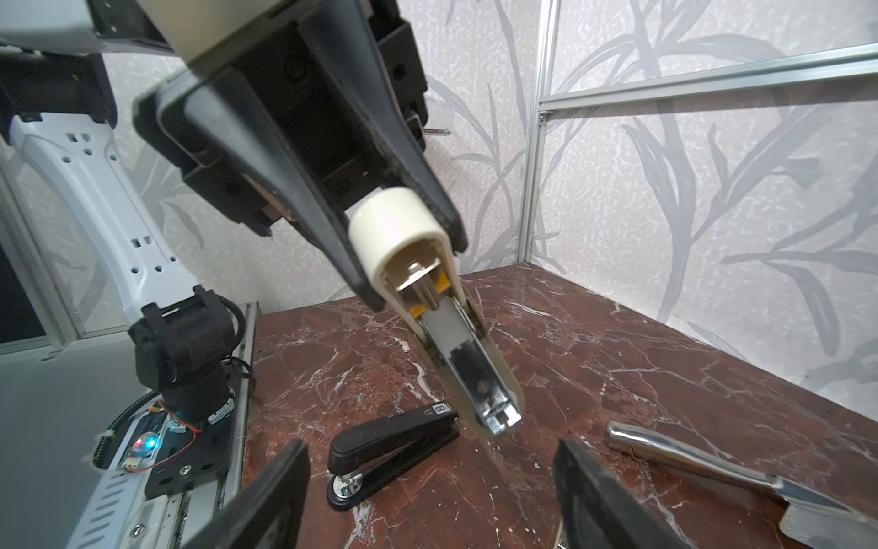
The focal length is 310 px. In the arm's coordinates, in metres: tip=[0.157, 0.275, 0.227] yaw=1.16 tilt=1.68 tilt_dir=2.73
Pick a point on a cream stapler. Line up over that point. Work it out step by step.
Cream stapler: at (394, 224)
Going straight down, the gripper lands at: (424, 453)
Error right in the image ≈ -0.007 m
Error up in the image ≈ 0.000 m
Image right, in the arm's axes = (cos(yaw), sin(yaw)) = (cos(1.16), sin(1.16)) = (0.399, 0.917)
Image up, in the arm's axes = (-sin(yaw), cos(yaw)) = (-0.917, 0.399)
Move = error right × image right + error up × image up = -0.007 × (0.399, 0.917) + 0.000 × (-0.917, 0.399) = (-0.003, -0.006) m
Target = tip + move = (0.157, 0.275) + (-0.003, -0.006) = (0.154, 0.269) m
Length of the move = √((-0.003)² + (-0.006)²) = 0.007 m
Lined up already (within 0.02 m)? 0.007 < 0.02, so yes
